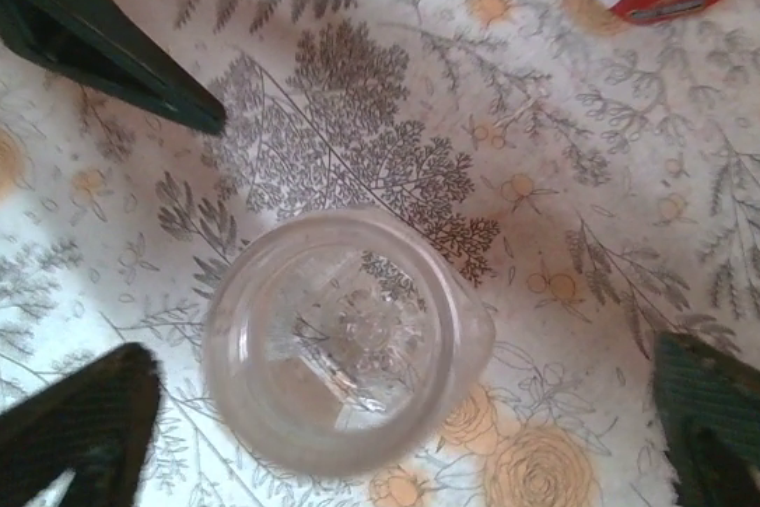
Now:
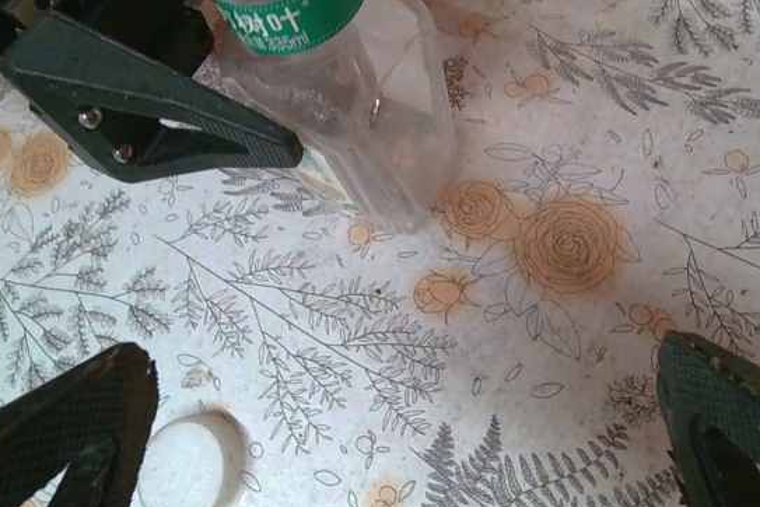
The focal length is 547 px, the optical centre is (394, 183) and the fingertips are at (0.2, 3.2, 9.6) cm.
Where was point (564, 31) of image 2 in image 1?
[609, 234]
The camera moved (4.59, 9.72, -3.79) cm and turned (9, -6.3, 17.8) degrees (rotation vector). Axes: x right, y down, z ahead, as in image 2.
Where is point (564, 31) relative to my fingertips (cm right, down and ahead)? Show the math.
In image 1: (609, 234)
Lens distortion: small
Without the rotation = (609, 234) rotated by (-9, 6.3, -17.8) degrees = (705, 243)
Disparity in y = 243 - 31 = 212 px
Pixels from centre = 243 - 183 = 60 px
Depth = (focal length * move down - pixels from centre * move ahead) / disparity = (547 * 9.72 - 60 * (-3.79)) / 212 = (5316.84 - (-227.4)) / 212 = 5544.24 / 212 = 26.2 cm
Right of the camera = (x - centre x) * depth / focal length = (564 - 394) * 26.2 / 547 = 8.1 cm
Down from the camera = (y - centre y) * depth / focal length = (31 - 183) * 26.2 / 547 = -7.3 cm
From the fingertips = (right, down, depth) - fingertips = (8.1, -7.3, 26.2) - (0.2, 3.2, 9.6) = (7.9, -10.5, 16.6) cm
Is that point where the fingertips would close? no
